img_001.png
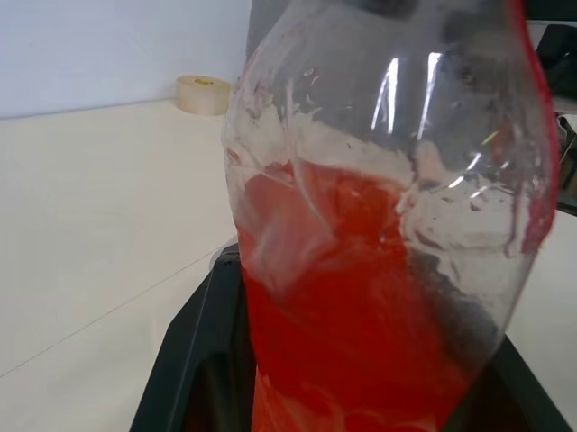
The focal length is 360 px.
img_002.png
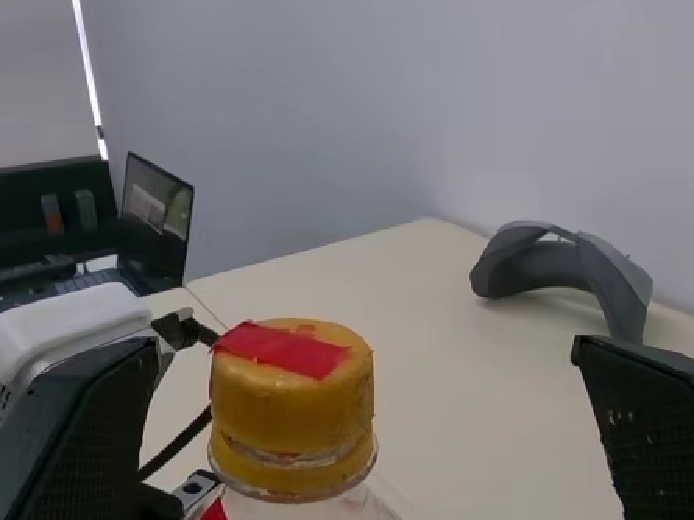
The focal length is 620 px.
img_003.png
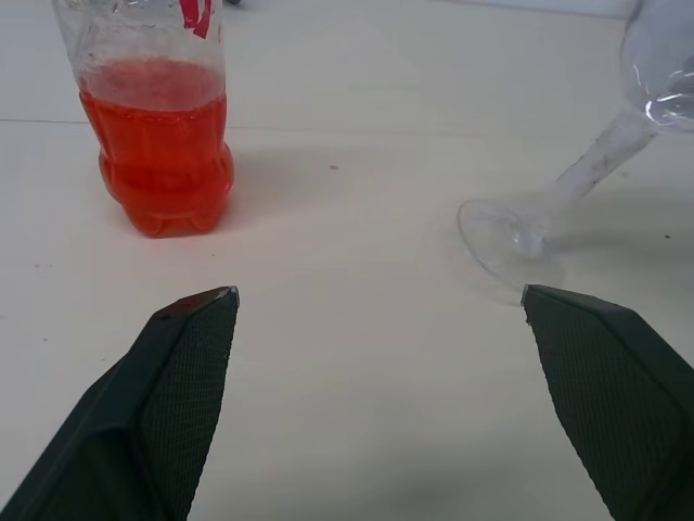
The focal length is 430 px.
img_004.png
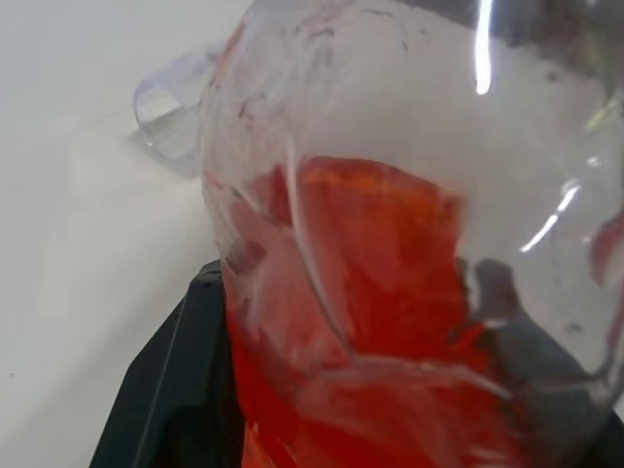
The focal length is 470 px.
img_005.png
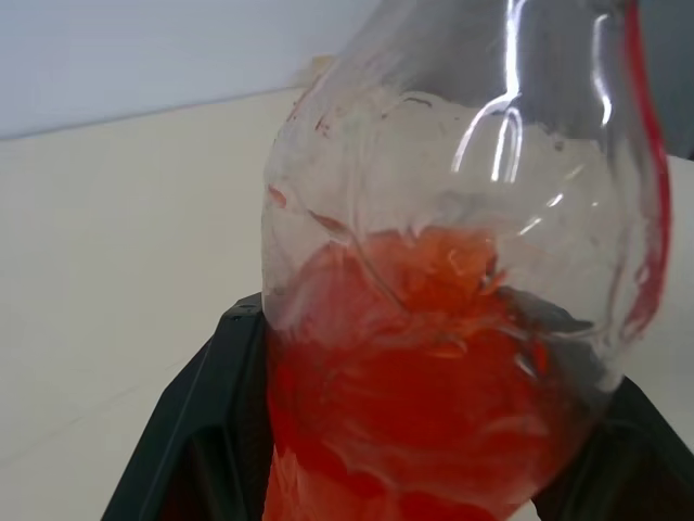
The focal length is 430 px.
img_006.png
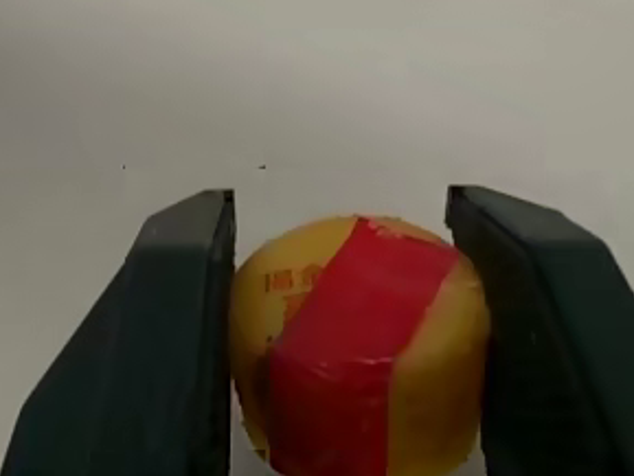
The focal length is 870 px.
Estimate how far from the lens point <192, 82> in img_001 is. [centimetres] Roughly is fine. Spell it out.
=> Sixty-four centimetres
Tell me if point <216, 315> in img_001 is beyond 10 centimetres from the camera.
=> No
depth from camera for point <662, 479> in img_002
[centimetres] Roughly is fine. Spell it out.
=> Eight centimetres
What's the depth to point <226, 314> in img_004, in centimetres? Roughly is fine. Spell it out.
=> Seven centimetres
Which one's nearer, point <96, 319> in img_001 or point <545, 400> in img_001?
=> Point <545, 400> in img_001
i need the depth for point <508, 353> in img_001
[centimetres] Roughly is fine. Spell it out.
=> Seven centimetres
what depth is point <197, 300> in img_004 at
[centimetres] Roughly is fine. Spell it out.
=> Seven centimetres
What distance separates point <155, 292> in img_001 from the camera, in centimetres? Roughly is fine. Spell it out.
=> Twenty-seven centimetres
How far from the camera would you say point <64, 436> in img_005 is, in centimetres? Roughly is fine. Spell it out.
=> Nineteen centimetres
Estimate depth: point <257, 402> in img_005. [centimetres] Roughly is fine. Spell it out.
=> Seven centimetres
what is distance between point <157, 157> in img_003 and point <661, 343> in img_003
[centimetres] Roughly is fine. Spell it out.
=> Nineteen centimetres
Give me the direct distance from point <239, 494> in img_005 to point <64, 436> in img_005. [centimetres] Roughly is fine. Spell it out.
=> Seventeen centimetres
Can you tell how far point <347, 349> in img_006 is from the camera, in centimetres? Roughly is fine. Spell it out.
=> Eight centimetres
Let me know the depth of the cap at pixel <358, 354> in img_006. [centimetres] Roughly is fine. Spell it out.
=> Eight centimetres
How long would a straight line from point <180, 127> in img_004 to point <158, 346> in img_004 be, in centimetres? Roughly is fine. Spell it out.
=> Twenty-nine centimetres
